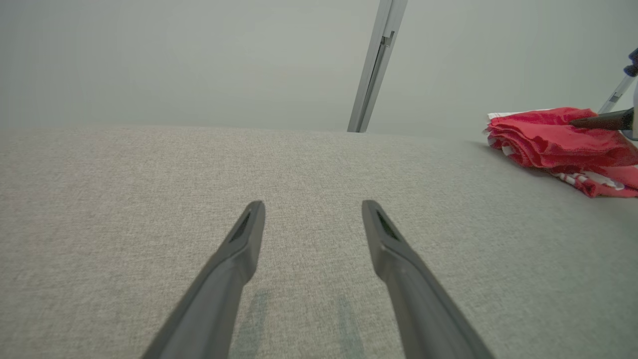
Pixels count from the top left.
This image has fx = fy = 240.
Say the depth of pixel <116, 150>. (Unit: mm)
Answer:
about 238 millimetres
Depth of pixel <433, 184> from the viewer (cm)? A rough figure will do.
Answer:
about 27 centimetres
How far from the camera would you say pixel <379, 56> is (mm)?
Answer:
about 608 millimetres
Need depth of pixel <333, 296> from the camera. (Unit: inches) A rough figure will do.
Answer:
about 6 inches
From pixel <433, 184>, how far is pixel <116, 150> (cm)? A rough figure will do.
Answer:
about 33 centimetres
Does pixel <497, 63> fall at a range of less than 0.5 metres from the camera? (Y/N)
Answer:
N
